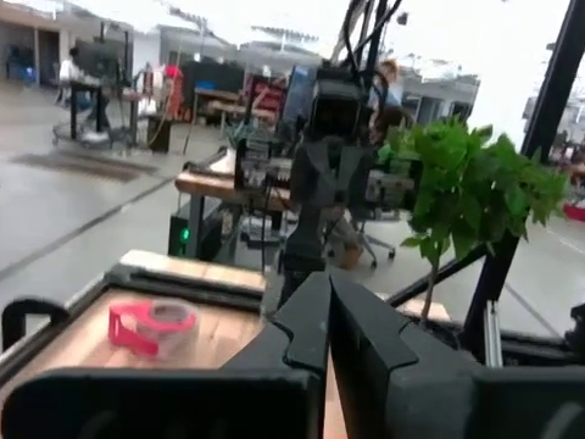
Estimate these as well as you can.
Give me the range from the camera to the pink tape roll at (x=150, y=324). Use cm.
Roughly 60.9cm
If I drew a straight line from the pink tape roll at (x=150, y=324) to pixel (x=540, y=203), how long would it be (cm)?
Roughly 56.6cm
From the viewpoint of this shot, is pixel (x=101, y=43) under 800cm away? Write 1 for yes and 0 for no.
1
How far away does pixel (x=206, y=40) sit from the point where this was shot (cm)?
Roughly 518.9cm
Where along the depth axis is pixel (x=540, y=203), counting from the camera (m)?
Roughly 0.464m
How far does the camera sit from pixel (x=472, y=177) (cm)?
Roughly 45.7cm
